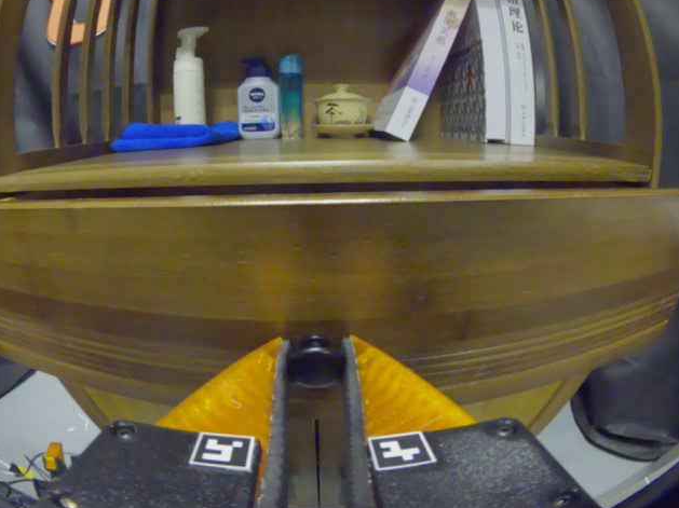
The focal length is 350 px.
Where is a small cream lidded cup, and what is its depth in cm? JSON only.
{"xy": [342, 109], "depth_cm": 44.1}
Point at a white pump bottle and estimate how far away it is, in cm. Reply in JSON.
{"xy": [189, 80], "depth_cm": 43.6}
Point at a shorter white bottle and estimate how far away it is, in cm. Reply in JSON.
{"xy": [258, 99], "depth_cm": 48.0}
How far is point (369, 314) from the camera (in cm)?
14.6
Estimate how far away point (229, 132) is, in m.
0.450
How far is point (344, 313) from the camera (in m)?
0.146
